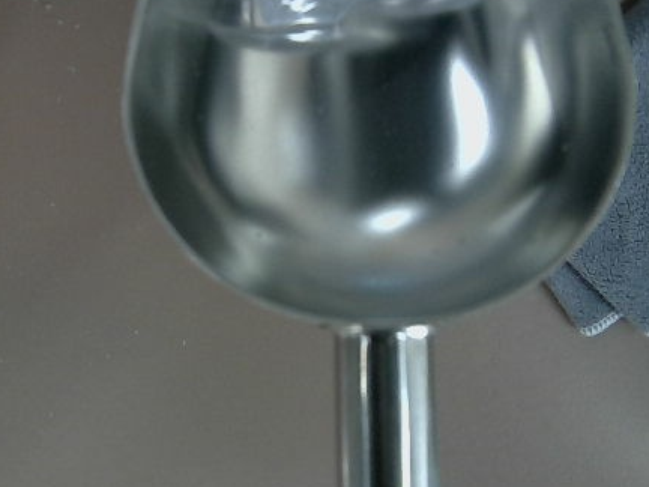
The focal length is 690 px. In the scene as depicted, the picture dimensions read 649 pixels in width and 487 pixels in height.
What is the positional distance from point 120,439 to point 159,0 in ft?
0.81

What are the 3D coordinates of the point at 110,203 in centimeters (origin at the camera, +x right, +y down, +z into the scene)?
(-9.6, -1.8, 31.2)

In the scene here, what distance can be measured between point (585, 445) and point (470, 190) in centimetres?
24.9

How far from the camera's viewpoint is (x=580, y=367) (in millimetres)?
338

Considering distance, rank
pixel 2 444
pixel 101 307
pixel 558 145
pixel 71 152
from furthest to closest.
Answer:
pixel 2 444 > pixel 101 307 > pixel 71 152 > pixel 558 145

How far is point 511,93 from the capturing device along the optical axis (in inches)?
6.45

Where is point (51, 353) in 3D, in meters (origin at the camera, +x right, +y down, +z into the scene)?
(-0.131, 0.053, 0.334)

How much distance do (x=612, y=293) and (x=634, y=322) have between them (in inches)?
0.76

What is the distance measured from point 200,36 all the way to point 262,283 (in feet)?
0.19

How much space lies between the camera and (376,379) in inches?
4.34

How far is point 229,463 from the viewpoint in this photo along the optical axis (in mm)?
353

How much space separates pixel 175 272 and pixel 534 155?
199 millimetres

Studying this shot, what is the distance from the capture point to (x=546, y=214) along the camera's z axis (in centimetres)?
17.8

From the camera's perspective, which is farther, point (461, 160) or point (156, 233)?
point (156, 233)

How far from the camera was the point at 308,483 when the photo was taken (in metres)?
0.36

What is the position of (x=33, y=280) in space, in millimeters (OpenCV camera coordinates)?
(-135, 17, 323)

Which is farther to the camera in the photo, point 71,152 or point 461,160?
point 71,152

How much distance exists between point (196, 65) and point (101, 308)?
0.651 feet

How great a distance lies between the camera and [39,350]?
0.33 metres

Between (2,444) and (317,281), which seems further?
(2,444)

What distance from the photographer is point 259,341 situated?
0.33 m

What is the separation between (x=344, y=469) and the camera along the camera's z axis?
109 millimetres

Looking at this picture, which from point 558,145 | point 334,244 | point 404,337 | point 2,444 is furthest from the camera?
point 2,444
